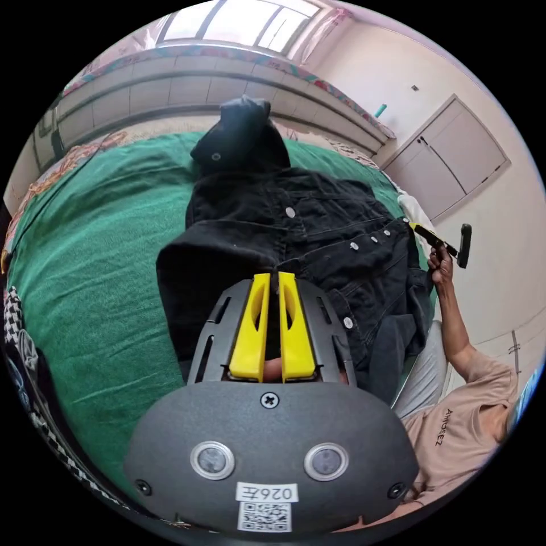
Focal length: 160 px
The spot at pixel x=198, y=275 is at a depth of 18.8 centimeters.
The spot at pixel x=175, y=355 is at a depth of 16.7 centimeters.
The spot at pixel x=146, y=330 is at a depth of 16.3 centimeters.
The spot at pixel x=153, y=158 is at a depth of 23.4 centimeters.
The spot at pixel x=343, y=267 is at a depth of 31.0 centimeters.
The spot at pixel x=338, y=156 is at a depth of 58.3 centimeters.
